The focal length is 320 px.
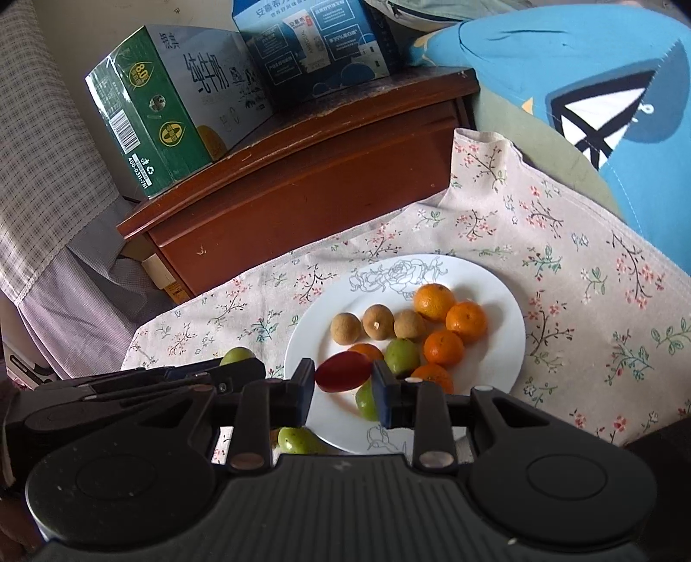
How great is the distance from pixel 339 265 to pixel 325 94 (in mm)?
342

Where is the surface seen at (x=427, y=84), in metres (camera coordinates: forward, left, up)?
(0.284, -0.093, 0.220)

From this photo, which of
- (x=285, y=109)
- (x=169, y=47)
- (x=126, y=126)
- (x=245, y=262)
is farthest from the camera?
(x=285, y=109)

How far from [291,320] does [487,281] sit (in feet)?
0.667

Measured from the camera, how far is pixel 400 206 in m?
0.394

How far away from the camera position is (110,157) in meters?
0.599

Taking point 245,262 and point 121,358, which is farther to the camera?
point 121,358

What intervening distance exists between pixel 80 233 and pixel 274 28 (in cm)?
52.7

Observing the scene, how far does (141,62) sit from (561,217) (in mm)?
444

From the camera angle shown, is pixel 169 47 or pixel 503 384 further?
pixel 169 47

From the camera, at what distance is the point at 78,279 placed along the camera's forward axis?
1.518 ft

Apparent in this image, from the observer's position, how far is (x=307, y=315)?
31.5 centimetres

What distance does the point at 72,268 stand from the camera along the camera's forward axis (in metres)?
0.453

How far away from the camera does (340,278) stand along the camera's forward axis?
337 millimetres

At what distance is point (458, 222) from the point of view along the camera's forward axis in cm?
34.7

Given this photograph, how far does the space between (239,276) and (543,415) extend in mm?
420

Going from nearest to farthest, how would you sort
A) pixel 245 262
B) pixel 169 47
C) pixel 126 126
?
pixel 169 47
pixel 126 126
pixel 245 262

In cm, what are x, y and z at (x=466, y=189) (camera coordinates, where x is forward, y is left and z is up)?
(35.0, -14.9, 12.1)

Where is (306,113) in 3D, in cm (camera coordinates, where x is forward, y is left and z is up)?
(35.3, 4.2, 21.9)

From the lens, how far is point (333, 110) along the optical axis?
0.299 meters

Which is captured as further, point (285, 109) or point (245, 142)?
point (285, 109)

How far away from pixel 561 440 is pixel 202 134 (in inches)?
15.24

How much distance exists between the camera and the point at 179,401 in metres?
0.077
